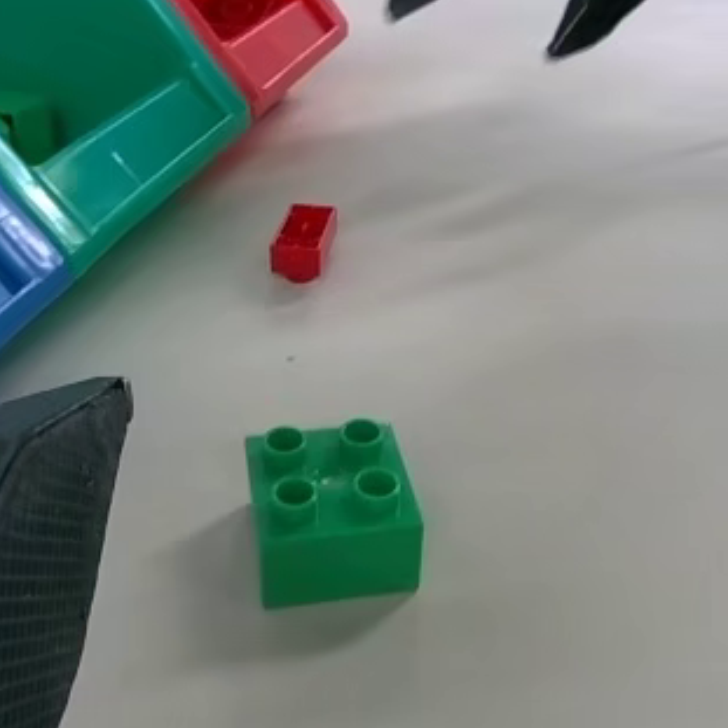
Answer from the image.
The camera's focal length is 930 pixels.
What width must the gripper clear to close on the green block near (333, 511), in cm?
roughly 3.1 cm
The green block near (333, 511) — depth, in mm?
About 180 mm from the camera.
